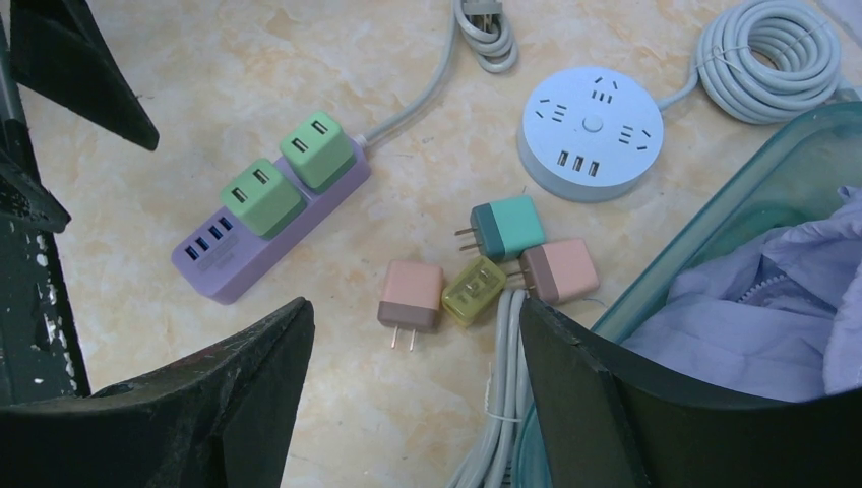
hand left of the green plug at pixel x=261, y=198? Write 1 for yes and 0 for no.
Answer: 0
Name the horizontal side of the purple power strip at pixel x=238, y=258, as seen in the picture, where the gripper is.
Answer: right
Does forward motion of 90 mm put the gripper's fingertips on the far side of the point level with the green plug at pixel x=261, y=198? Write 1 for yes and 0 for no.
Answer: 0
